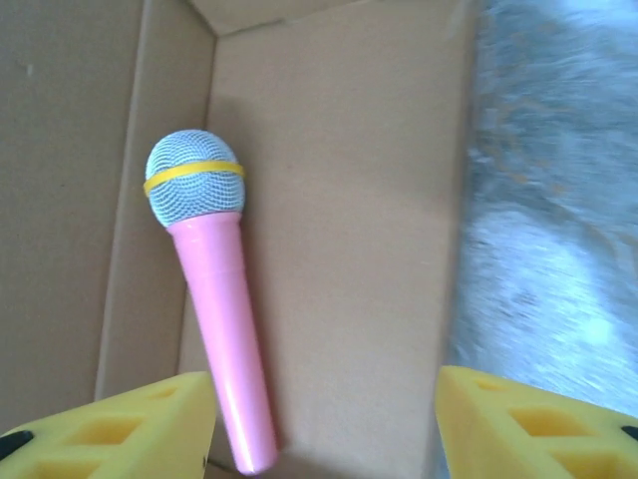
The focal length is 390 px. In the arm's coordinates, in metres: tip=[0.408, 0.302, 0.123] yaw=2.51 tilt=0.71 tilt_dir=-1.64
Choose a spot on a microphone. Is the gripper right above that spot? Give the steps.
Microphone: pixel (211, 310)
Going straight down, the gripper lands at: (415, 340)
Offset right in the picture: about -0.095 m
Offset up in the picture: about 0.016 m
Picture right, in the arm's axes = (cos(yaw), sin(yaw)) = (cos(2.51), sin(2.51)) = (-0.807, 0.590)
Picture up, in the arm's axes = (-sin(yaw), cos(yaw)) = (-0.590, -0.807)
Move = offset right * picture right + offset up * picture up = -0.095 * (-0.807, 0.590) + 0.016 * (-0.590, -0.807) = (0.067, -0.069) m
Goal = tip + move = (0.408, 0.302) + (0.067, -0.069) = (0.475, 0.233) m
Distance to move = sqrt(0.067^2 + (-0.069)^2) = 0.096 m
Lined up (within 0.02 m)? 0.096 >= 0.02, so no
